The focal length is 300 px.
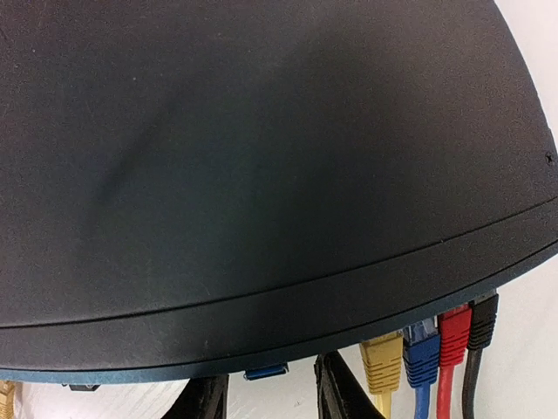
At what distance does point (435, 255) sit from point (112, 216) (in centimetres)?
8.7

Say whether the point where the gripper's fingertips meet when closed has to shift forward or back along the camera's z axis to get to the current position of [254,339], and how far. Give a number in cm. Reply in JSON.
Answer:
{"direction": "back", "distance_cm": 2.2}

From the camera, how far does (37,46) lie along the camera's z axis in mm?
72

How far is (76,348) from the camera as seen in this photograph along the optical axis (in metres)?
0.07

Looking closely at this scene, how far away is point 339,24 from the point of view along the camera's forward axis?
76mm

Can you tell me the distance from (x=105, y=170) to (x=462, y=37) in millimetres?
119

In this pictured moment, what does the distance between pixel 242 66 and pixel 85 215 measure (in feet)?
0.19

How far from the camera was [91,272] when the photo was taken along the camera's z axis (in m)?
0.07

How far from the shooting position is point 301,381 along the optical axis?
11.3 cm

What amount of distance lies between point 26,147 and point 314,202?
0.298 ft

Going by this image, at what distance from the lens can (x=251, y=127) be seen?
74 millimetres

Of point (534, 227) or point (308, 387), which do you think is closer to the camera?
point (534, 227)

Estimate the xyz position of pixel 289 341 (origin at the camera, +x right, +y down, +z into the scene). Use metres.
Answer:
(0.004, 0.034, 0.072)

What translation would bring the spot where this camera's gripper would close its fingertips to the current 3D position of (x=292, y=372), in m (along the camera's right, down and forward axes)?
(0.009, 0.016, 0.020)

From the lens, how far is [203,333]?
7.1cm

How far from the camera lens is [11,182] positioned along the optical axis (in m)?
0.07

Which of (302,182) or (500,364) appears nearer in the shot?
(302,182)

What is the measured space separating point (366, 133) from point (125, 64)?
7.1 centimetres

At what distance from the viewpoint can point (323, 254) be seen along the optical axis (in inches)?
2.88

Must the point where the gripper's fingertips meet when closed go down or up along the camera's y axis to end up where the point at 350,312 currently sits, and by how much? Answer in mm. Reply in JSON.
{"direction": "up", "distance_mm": 26}

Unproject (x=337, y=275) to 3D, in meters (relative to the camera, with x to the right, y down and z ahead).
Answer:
(0.016, 0.016, 0.073)

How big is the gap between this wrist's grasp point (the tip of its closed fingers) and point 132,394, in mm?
74

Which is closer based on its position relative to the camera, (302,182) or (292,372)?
(302,182)

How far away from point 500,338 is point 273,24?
0.17 m

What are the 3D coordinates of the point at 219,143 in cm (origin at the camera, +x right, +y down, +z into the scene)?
(-1.3, -1.7, 7.3)
